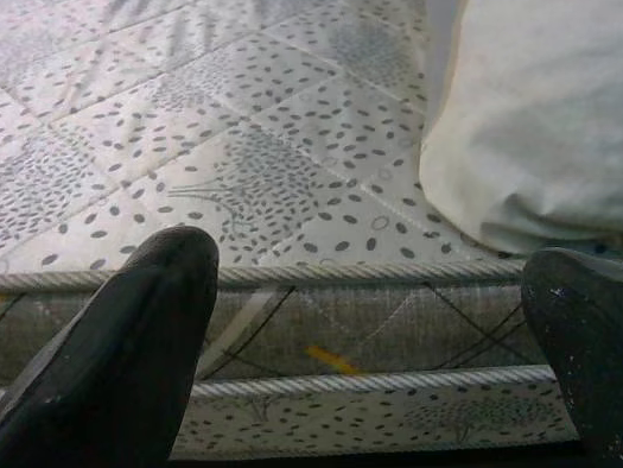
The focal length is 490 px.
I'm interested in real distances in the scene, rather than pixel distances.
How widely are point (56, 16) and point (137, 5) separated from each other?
0.078m

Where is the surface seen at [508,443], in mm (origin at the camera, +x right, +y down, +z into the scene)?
(158, 169, 379)

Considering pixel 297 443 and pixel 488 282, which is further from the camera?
pixel 297 443

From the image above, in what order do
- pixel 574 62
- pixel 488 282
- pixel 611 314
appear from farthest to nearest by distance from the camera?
pixel 488 282 > pixel 574 62 > pixel 611 314

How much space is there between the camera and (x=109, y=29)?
468 mm

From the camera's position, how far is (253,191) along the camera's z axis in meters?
0.303

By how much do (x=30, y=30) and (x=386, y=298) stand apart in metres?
0.441

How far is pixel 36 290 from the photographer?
266 millimetres

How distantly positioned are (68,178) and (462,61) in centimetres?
25.9

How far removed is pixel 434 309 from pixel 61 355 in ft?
0.717

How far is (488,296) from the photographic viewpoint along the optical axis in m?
0.255

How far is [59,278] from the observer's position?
0.267 meters

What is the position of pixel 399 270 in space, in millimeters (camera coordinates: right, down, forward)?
(47, 19, 255)

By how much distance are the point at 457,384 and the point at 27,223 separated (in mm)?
270

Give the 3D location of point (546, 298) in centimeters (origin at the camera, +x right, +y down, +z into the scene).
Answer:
(4.4, 1.2, 8.9)

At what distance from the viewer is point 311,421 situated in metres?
0.333

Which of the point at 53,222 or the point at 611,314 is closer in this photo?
the point at 611,314

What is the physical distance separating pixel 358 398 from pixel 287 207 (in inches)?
5.11

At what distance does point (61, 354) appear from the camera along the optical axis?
6.4 cm

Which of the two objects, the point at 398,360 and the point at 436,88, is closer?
the point at 398,360

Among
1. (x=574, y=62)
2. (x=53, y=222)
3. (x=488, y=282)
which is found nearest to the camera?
(x=574, y=62)

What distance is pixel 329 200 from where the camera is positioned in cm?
29.5

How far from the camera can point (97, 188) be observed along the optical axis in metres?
0.313
